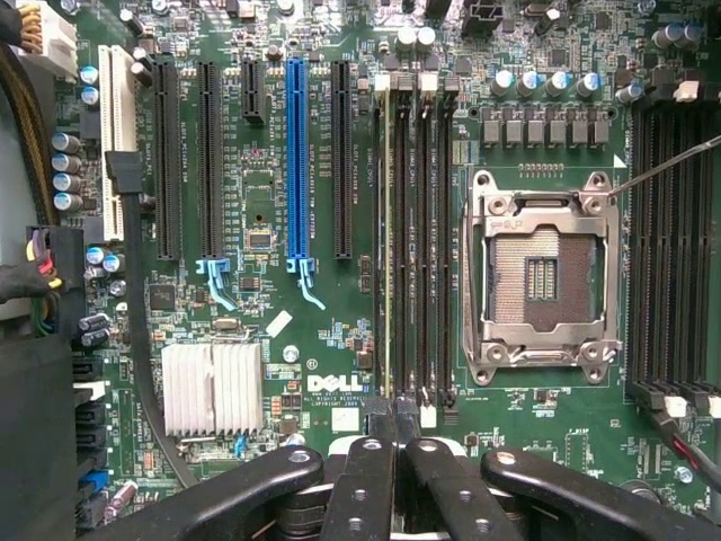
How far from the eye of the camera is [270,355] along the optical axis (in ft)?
0.707

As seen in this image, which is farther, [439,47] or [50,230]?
[439,47]

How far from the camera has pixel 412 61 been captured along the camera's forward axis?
21.0 centimetres

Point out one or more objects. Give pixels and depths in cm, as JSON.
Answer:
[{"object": "motherboard", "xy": [326, 338], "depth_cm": 21.5}, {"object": "empty processor socket", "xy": [544, 276], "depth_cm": 21.4}, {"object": "ram", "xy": [388, 249], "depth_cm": 20.7}]

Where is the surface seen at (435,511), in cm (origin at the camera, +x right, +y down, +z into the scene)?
(1.4, 4.4, 8.3)

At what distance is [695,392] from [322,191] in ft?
0.647

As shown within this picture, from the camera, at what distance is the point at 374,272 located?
21.3 centimetres

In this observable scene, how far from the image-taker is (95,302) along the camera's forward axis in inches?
8.38

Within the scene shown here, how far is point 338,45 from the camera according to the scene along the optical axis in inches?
8.23

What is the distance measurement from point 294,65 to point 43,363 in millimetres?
164

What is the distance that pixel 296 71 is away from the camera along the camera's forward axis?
202 millimetres

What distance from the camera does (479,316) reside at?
8.40 inches

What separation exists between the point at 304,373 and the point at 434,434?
2.79 inches

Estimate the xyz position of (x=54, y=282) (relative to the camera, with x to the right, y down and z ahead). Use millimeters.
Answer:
(-118, 2, 169)

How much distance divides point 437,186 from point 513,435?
12.9 cm

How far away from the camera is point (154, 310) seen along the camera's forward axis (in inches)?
8.42
